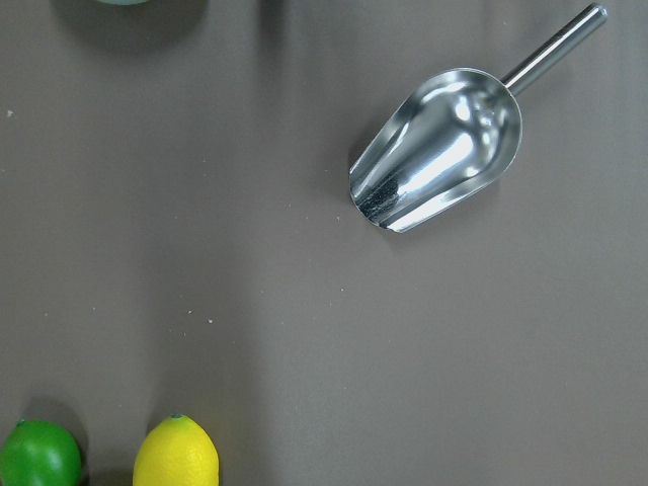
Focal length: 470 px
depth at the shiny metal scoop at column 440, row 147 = 38.6 cm
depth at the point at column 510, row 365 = 41.8 cm
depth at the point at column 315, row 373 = 41.3 cm
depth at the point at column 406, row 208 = 39.4 cm
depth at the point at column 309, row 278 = 41.2 cm
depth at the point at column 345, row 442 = 41.5 cm
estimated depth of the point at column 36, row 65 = 40.1 cm
